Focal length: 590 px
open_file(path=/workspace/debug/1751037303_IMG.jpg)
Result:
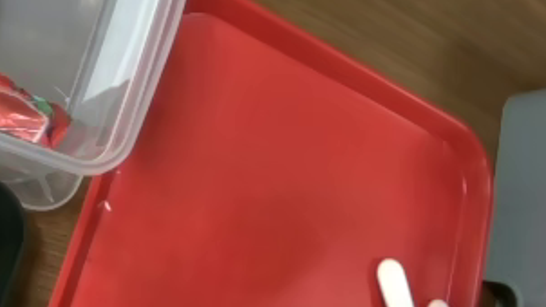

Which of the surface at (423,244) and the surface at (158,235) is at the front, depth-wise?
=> Looks like the surface at (158,235).
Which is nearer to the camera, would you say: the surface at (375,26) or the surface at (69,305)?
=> The surface at (69,305) is closer to the camera.
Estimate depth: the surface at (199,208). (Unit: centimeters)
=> Around 35.7 cm.
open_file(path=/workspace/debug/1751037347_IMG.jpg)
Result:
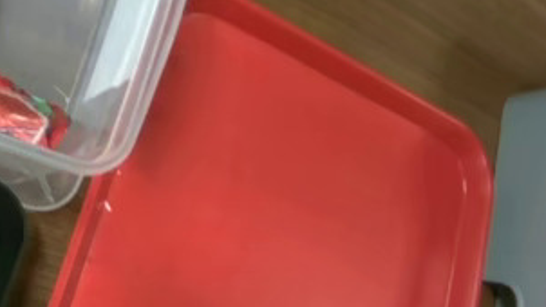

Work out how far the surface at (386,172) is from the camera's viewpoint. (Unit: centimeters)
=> 44.7 cm.
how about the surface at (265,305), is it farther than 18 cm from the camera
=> yes
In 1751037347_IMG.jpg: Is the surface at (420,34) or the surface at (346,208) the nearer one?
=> The surface at (346,208) is nearer.
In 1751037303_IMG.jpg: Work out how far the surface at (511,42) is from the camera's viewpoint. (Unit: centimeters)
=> 56.0 cm or so.
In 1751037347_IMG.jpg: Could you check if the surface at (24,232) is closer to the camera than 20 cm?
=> no
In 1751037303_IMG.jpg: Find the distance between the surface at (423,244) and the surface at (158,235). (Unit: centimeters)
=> They're about 21.1 cm apart.
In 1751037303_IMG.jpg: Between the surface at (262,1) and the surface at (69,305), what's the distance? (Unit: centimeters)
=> Just about 24.2 cm.
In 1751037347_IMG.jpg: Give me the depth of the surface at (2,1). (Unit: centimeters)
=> The camera is 30.8 cm from the surface at (2,1).
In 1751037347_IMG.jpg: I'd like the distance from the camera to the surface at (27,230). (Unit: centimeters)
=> Estimated at 27.2 cm.
